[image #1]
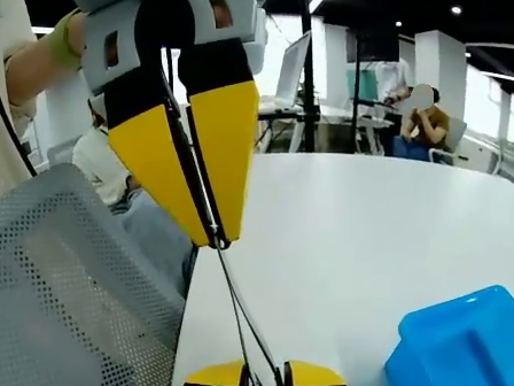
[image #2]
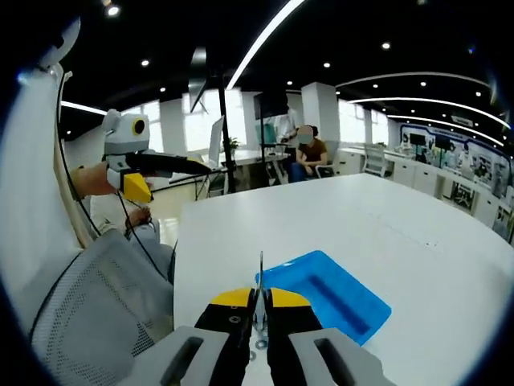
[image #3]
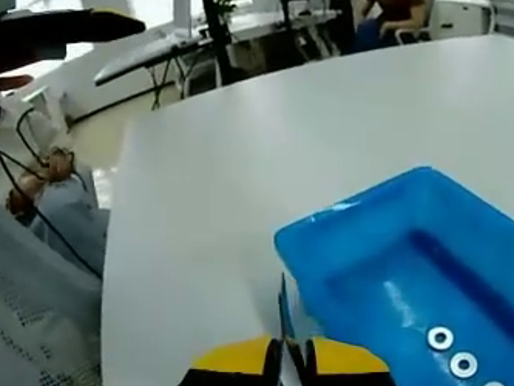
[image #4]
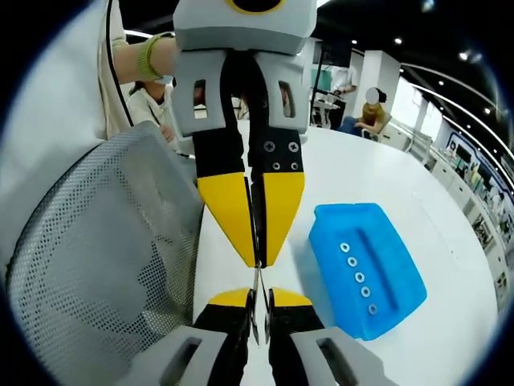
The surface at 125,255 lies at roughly 151 millimeters from the camera.
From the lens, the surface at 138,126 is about 155 millimeters away.
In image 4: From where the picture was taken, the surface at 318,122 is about 2042 millimeters away.
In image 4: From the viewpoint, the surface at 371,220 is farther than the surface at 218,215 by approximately 149 millimeters.
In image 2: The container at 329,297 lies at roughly 224 millimeters from the camera.
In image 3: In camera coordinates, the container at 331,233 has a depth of 194 millimeters.
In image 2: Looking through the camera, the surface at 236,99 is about 3690 millimeters away.
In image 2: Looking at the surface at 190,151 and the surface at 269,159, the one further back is the surface at 190,151.
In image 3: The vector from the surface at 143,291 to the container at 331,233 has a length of 153 millimeters.
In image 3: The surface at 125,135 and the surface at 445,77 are 594 millimeters apart.
